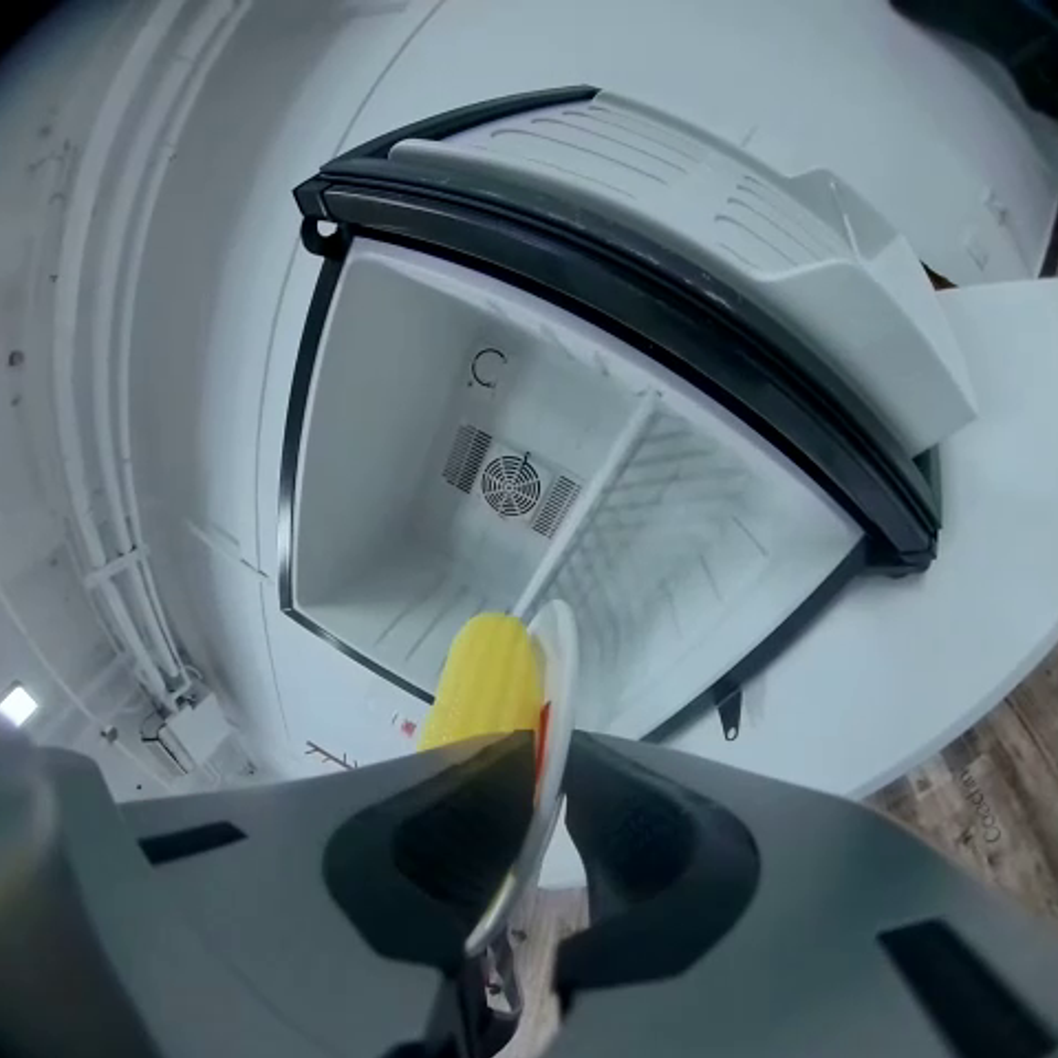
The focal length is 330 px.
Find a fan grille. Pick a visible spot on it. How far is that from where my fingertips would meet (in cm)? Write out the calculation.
Where the fingertips would meet: pixel (526, 722), depth ≈ 10.7 cm
Fan grille: pixel (510, 488), depth ≈ 44.0 cm
Ahead = object depth - fingertip depth = 44.0 - 10.7 = 33.3 cm
Right of the fingertips ≈ -4.2 cm
Down from the fingertips ≈ -15.7 cm
Distance = √(ahead² + right² + down²) = √(33.3² + (-4.2)² + (-15.7)²) = 37.1 cm
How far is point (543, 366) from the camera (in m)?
0.36
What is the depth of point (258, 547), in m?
1.25
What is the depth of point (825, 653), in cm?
21.9
